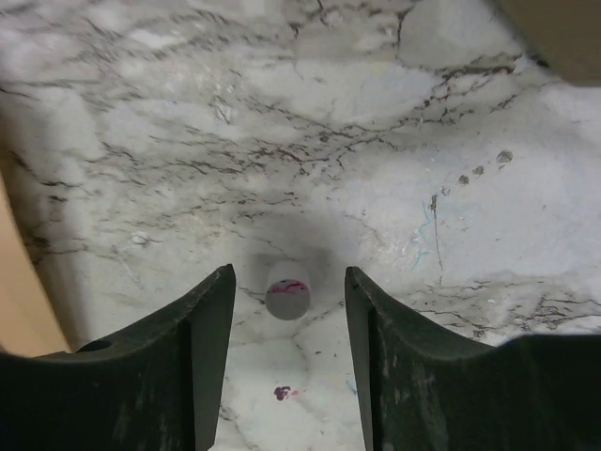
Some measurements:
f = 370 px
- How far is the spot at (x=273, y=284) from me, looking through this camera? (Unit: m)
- 0.154 meters, roughly.
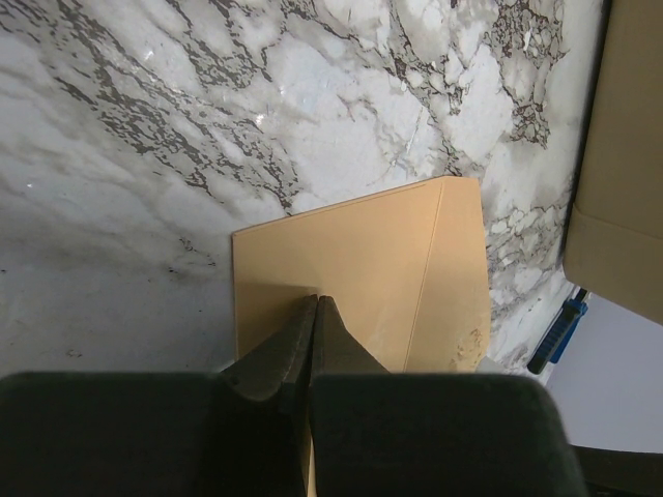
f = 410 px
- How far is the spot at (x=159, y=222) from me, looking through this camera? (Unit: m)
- 0.099 meters, roughly.
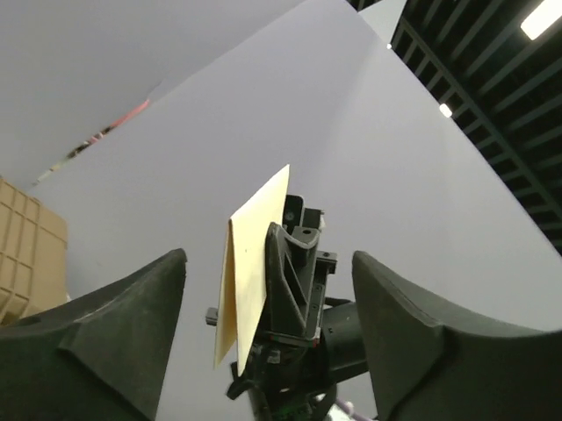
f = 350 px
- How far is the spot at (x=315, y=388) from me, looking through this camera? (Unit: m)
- 0.318 meters, roughly.
